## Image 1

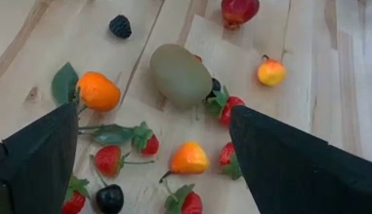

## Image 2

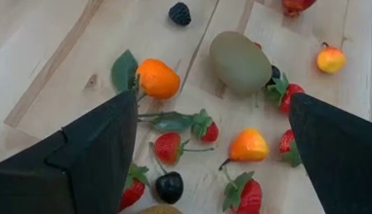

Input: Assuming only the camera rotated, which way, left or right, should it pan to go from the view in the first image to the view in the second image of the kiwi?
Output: left
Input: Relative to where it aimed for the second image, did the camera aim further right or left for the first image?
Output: right
